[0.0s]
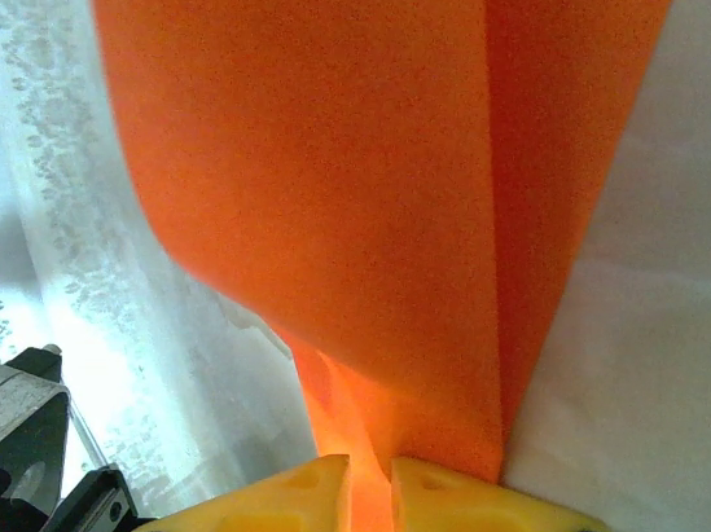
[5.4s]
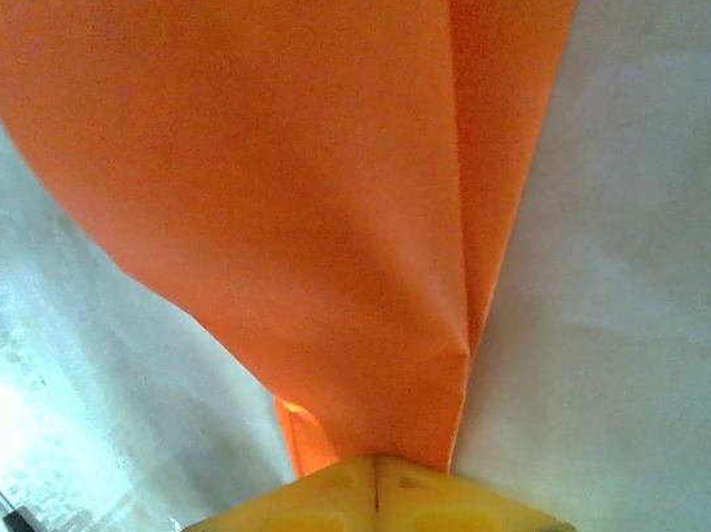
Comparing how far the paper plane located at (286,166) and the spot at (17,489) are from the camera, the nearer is the paper plane located at (286,166).
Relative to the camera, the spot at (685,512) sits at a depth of 5.7 centimetres.
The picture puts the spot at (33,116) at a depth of 10.6 centimetres.
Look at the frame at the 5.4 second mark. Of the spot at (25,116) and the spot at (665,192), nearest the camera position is the spot at (665,192).
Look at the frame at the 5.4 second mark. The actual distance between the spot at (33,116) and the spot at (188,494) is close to 11.7 centimetres.
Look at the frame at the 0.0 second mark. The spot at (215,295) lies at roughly 15.3 centimetres from the camera.
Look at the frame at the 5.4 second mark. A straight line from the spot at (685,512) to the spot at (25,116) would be 13.3 centimetres long.
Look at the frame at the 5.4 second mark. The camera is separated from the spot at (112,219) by 10.5 centimetres.
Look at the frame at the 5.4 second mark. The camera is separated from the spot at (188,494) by 16.0 centimetres.
